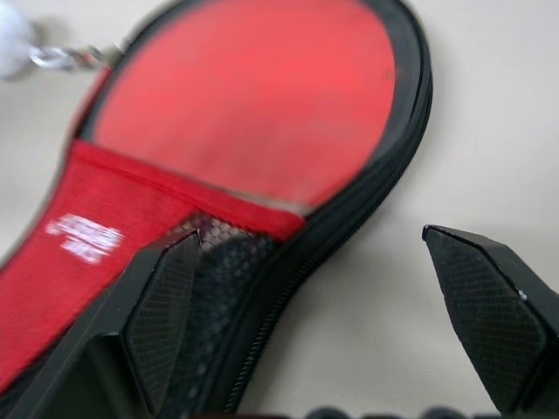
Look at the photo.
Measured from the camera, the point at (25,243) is 16 cm away.
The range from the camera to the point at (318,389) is 12 cm.
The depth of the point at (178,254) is 8 cm.
